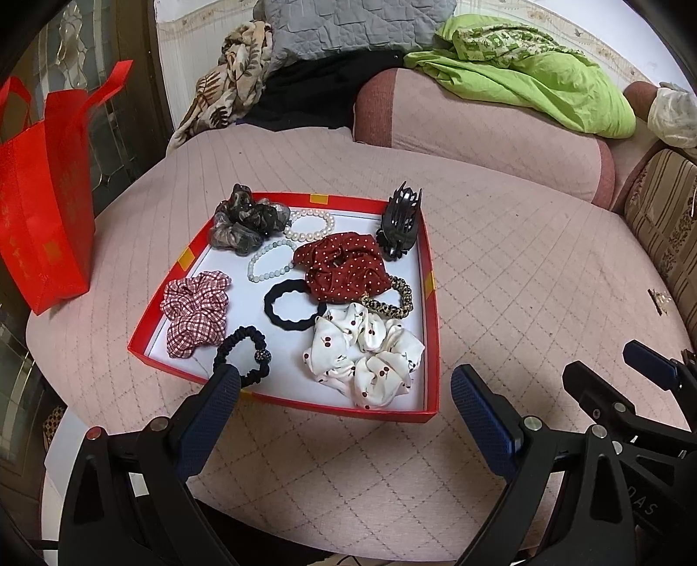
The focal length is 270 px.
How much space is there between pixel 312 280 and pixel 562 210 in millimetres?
552

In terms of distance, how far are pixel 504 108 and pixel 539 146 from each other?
0.130 meters

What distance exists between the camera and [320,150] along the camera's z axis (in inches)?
20.47

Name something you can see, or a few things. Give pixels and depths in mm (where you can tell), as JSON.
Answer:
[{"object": "black beaded hair tie", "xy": [244, 355]}, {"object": "red plaid scrunchie", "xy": [196, 311], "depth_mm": 197}, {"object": "polka-dot maroon scrunchie", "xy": [342, 268], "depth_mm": 231}, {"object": "shallow red tray", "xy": [429, 278], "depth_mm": 245}, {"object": "dark floral scrunchie", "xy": [245, 222], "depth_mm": 270}, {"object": "leopard hair tie", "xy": [394, 300]}]

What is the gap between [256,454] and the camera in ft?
0.537

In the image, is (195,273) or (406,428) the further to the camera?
(195,273)

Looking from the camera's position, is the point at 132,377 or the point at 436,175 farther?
the point at 436,175

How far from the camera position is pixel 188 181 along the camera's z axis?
1.479 feet

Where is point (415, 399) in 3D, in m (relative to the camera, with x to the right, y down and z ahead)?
(0.052, 0.082, 0.188)

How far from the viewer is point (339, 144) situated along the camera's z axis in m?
0.555

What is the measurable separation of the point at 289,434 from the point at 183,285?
0.516 ft

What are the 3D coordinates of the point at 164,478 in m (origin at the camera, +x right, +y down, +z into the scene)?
(-0.045, 0.046, 0.043)

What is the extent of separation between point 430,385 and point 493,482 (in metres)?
0.102

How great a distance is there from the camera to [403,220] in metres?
0.293

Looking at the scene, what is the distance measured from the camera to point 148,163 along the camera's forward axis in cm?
78.8

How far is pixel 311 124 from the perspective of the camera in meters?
0.600

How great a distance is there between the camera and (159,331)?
0.217 metres

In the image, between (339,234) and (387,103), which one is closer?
(339,234)
